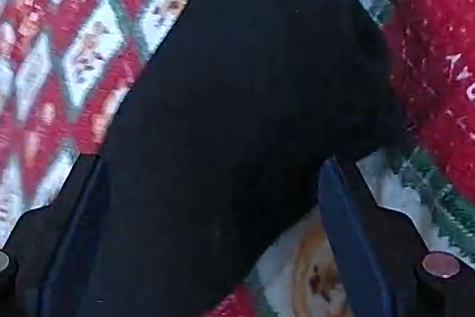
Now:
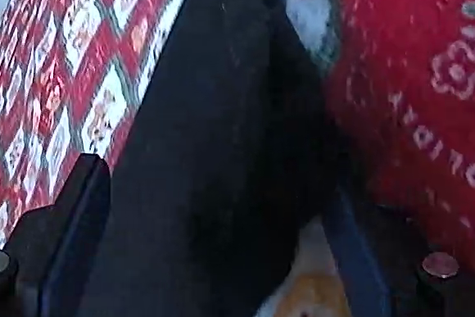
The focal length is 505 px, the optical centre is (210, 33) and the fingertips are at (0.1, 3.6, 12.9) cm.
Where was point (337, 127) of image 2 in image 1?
[387, 79]
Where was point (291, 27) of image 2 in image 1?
out of view
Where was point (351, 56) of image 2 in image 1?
[409, 20]
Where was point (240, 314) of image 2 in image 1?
[251, 247]
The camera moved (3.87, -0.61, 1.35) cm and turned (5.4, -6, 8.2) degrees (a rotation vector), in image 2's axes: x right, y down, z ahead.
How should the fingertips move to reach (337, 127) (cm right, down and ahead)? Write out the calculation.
Same point in image 1: (387, 79)
Lens distortion: small
With the camera's turn undone = (387, 79) rotated by (-5.4, 6, -8.2) degrees = (460, 99)
Disparity in x = 460 − 337 = 123 px
Pixels from centre = 460 − 210 = 250 px
Depth = (focal length × move right − pixels from centre × move ahead) / disparity = (505 × 3.87 − 250 × 1.35) / 123 = (1954.35 − 337.5) / 123 = 1616.85 / 123 = 13.1 cm
Right of the camera = (x − centre x) × depth / focal length = (337 − 210) × 13.1 / 505 = 3.3 cm
Down from the camera = (y − centre y) × depth / focal length = (127 − 33) × 13.1 / 505 = 2.4 cm
From the fingertips = (right, down, depth) − fingertips = (3.3, 2.4, 13.1) − (0.1, 3.6, 12.9) = (3.2, -1.2, 0.2) cm
Would closing now pinch that exact spot? maybe
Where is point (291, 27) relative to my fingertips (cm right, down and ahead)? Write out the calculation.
Same point in image 1: out of view, so can't triangulate
Estimated depth ≈ 16.5 cm
Right of the camera = (x − centre x) × depth / focal length = (291 − 210) × 16.5 / 505 = 2.6 cm
Down from the camera = (y − centre y) × depth / focal length = (27 − 33) × 16.5 / 505 = -0.2 cm
From the fingertips = (right, down, depth) − fingertips = (2.6, -0.2, 16.5) − (0.1, 3.6, 12.9) = (2.5, -3.8, 3.6) cm
Would closing now pinch that exact spot? no
